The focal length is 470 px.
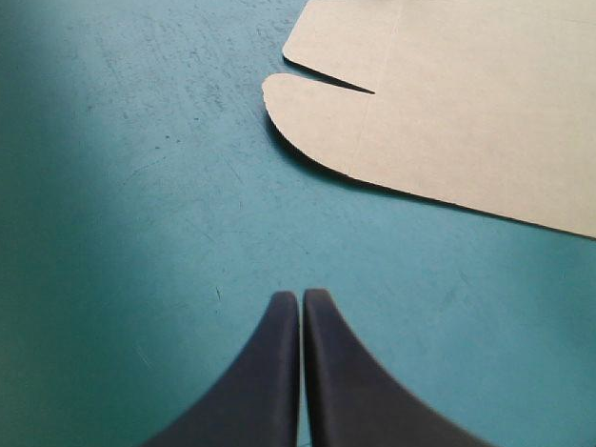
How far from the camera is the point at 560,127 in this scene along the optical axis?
0.390 meters

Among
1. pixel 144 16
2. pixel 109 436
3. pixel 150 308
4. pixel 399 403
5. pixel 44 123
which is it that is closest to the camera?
pixel 399 403

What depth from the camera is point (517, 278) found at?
1.011 feet

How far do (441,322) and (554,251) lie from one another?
9.9cm

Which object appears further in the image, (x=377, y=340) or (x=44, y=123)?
(x=44, y=123)

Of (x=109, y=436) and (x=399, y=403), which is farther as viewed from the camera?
(x=109, y=436)

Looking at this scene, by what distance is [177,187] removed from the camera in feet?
1.149

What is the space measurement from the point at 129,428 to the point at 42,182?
0.197 m

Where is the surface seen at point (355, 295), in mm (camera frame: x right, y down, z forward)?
(36, 46, 300)

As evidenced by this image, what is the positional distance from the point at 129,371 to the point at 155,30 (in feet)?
1.135

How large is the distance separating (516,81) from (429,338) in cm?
27.0

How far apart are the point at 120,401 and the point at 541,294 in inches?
10.15

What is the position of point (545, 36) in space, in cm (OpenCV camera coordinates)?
(24.7, -18.7, 46.8)

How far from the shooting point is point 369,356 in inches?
3.41

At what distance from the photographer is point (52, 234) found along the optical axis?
1.067 ft

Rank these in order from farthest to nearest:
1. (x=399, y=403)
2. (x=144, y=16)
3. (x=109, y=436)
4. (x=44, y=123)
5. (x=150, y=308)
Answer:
(x=144, y=16) > (x=44, y=123) > (x=150, y=308) > (x=109, y=436) > (x=399, y=403)

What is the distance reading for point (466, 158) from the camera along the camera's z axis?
0.369m

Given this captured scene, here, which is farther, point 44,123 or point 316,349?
point 44,123

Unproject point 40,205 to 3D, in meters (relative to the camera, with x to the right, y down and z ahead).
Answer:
(-0.185, -0.013, 0.340)

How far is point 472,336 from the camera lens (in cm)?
28.5

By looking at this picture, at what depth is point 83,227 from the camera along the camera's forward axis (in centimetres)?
32.9

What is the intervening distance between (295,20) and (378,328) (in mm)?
341

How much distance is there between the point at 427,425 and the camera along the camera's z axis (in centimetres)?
6.4
